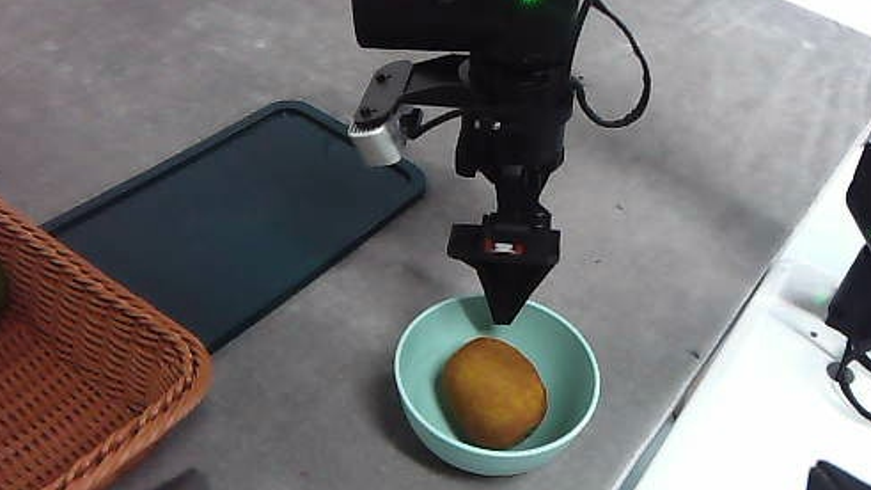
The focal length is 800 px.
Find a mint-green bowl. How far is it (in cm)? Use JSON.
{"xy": [563, 359], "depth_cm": 49.8}
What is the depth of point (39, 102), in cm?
65.3
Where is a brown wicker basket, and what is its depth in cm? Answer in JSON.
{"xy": [82, 373], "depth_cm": 47.0}
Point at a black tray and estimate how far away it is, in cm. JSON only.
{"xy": [224, 229], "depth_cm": 58.0}
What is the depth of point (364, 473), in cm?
46.5
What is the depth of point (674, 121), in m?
0.77
